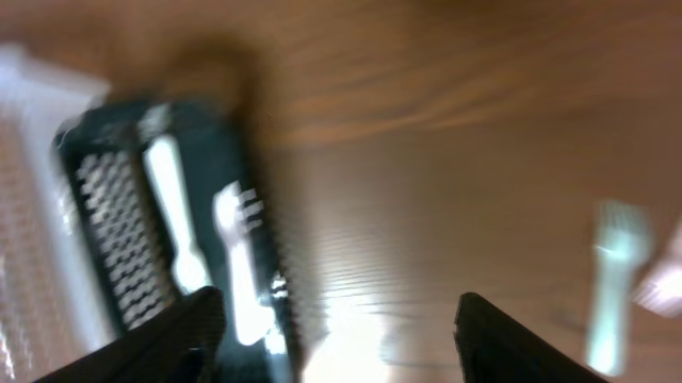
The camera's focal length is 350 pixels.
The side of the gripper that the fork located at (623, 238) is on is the right.
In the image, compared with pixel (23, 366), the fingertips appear higher.
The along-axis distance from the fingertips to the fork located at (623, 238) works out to 18.8 centimetres.
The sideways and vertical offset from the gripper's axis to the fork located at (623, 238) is 25.2 centimetres right and 9.4 centimetres down.
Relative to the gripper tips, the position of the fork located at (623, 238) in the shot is higher.
